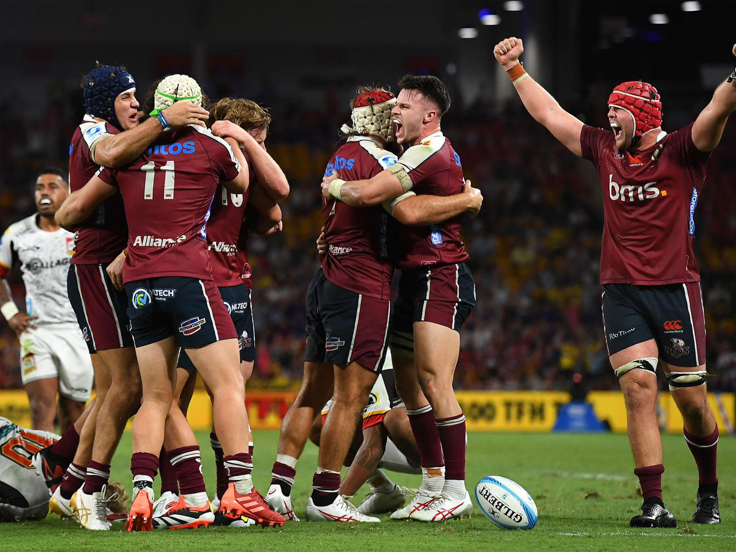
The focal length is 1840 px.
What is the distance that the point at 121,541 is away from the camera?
943 cm

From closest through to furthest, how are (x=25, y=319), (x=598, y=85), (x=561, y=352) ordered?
(x=25, y=319)
(x=561, y=352)
(x=598, y=85)

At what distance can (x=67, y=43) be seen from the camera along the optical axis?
62.0 m

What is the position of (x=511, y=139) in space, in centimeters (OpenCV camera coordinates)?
(436, -415, 5600)

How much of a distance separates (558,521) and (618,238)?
1.86 metres

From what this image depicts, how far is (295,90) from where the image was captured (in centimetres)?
6512

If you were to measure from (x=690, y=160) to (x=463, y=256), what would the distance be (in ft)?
5.79

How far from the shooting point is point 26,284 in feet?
59.4

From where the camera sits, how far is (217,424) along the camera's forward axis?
10.6 meters

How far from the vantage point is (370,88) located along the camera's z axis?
41.8 ft

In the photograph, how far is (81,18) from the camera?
58.3 metres

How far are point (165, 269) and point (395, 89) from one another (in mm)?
45386

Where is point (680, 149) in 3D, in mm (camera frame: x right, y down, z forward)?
(1981, -804, 11687)

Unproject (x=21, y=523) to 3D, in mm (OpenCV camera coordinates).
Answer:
(-2218, 1585, 11805)

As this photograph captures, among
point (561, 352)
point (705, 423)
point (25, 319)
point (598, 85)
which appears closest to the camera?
point (705, 423)

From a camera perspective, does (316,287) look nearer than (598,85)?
Yes

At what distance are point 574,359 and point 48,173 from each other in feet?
84.7

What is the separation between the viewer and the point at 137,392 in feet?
37.1

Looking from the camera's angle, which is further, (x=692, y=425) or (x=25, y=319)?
(x=25, y=319)

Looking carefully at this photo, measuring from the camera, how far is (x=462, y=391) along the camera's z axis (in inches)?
1447

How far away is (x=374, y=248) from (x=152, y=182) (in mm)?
2035

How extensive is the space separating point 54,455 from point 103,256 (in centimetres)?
167
